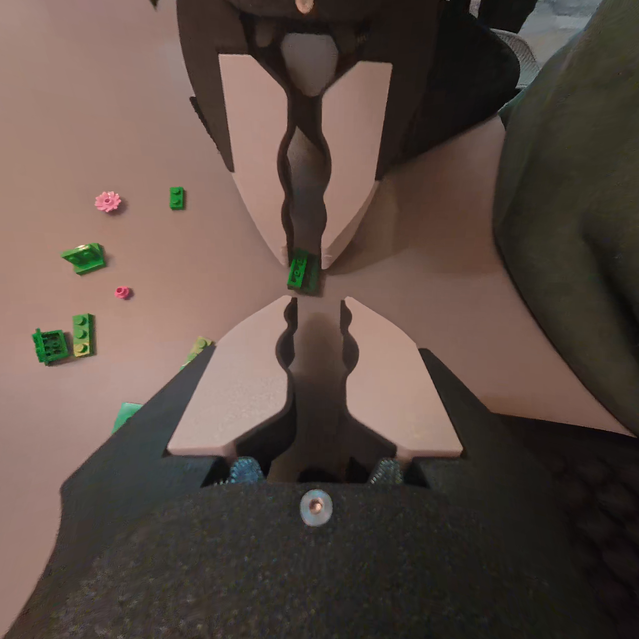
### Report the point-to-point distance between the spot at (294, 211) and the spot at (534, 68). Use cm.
36.0

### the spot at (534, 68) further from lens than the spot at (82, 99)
Yes

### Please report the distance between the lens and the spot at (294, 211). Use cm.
18.5

